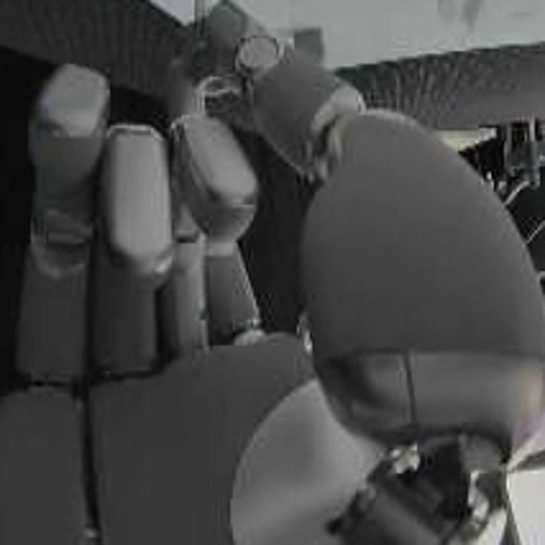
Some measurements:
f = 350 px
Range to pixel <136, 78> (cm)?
I'd estimate 26.7 cm.
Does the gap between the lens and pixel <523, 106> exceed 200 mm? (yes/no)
Yes.
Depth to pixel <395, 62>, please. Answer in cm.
I'd estimate 24.9 cm.
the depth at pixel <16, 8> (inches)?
Looks like 5.2 in.
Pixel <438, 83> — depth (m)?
I'd say 0.308 m.
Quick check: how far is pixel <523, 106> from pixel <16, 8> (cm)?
Approximately 58.9 cm.
